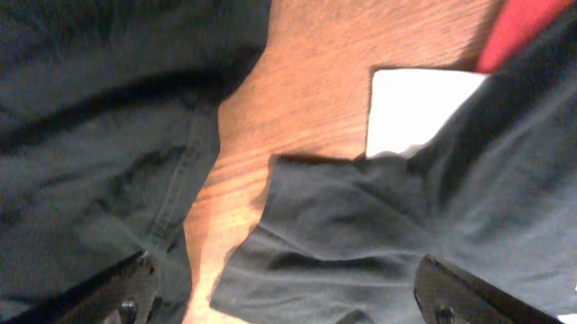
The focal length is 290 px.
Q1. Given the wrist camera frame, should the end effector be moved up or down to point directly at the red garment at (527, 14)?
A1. up

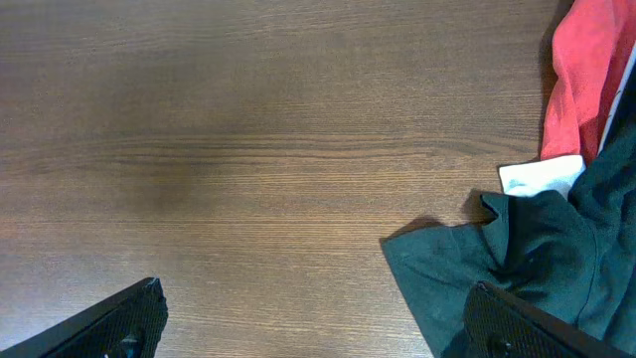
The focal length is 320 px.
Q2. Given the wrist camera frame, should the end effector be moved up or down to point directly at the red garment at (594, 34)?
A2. up

